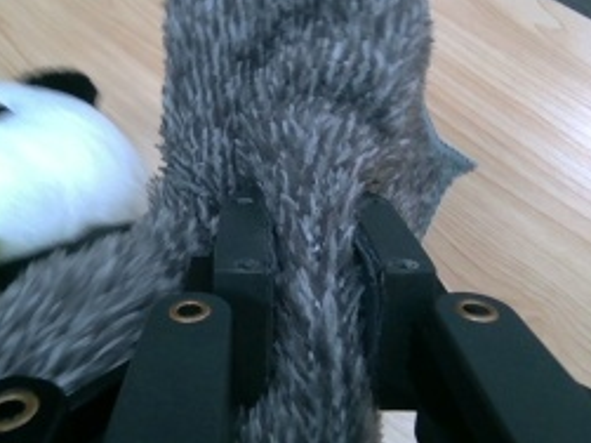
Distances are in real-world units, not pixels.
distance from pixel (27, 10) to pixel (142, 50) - 85 mm
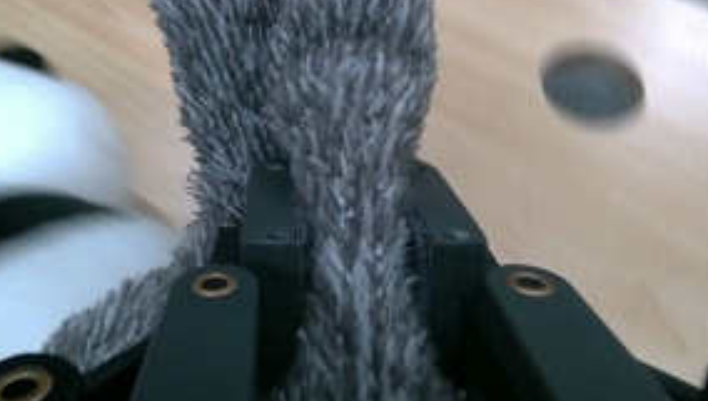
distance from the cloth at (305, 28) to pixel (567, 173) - 204 mm
